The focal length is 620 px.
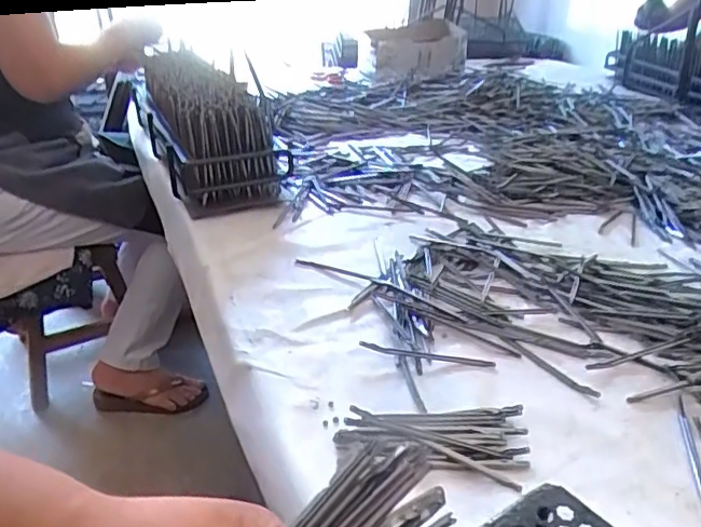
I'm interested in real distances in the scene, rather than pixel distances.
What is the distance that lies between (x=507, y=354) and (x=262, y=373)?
0.222 metres

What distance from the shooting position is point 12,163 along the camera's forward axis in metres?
1.007

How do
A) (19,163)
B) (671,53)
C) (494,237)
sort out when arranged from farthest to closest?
1. (671,53)
2. (19,163)
3. (494,237)

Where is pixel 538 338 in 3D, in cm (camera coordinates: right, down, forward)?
(17.7, 7.1, 58.2)

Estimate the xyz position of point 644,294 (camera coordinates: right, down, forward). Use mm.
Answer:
(306, 32, 644)

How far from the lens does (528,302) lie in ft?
2.111

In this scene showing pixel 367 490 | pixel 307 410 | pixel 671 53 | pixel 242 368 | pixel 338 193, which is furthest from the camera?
pixel 671 53

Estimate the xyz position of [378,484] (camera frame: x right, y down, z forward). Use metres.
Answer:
(0.011, 0.089, 0.249)

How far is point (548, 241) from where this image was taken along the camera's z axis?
2.542 ft

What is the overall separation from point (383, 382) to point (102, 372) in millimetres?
854

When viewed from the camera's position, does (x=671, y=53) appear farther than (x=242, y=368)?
Yes

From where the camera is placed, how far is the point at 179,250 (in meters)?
0.808

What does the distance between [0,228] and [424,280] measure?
0.771 metres

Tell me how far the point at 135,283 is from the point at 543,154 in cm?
75.7

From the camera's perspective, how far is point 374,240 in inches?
30.21

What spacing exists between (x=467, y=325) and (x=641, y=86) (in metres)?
1.106

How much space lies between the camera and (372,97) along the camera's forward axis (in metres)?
1.257

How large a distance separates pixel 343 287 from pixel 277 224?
0.154 metres

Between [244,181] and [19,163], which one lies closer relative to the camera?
[244,181]

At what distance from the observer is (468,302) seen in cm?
63.0

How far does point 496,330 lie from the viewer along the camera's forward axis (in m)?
0.591

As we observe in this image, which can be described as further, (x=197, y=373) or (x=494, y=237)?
(x=197, y=373)

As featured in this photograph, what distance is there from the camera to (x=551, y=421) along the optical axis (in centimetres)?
48.3
